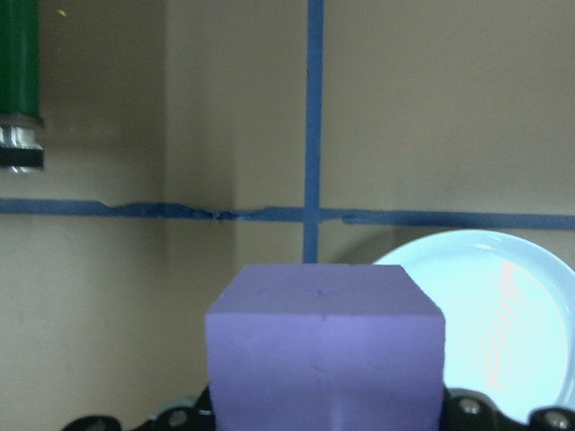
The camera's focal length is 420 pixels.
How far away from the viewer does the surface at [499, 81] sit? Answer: About 26.4 centimeters.
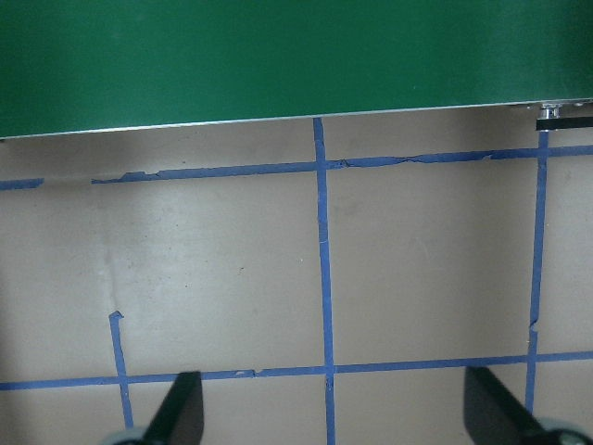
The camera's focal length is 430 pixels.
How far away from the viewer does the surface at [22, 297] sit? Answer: About 49.4 centimeters.
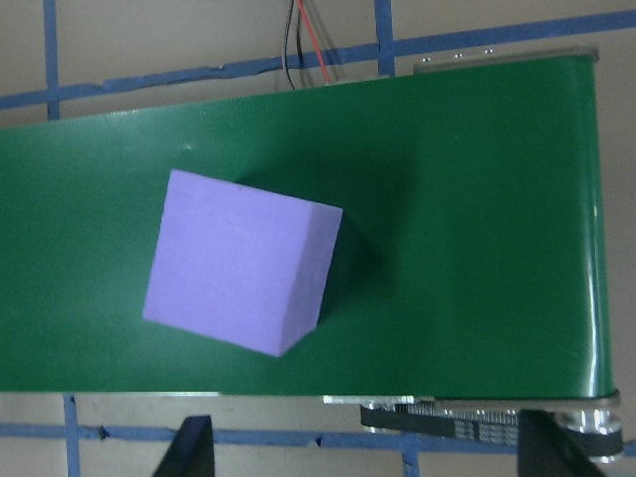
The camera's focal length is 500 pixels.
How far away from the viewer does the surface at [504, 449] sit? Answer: About 29.2 centimeters.
